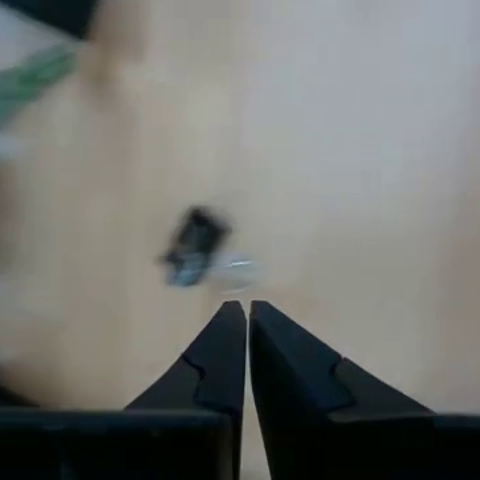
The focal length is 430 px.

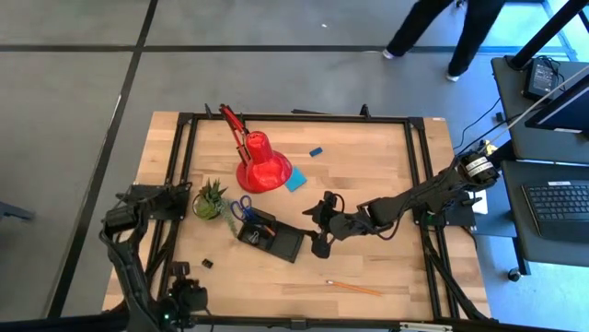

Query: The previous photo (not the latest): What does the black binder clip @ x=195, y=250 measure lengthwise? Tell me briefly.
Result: I make the black binder clip @ x=195, y=250 about 0.039 metres.
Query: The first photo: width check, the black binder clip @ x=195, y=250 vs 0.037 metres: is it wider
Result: No.
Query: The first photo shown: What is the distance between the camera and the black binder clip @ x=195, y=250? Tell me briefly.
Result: It's about 0.203 metres away.
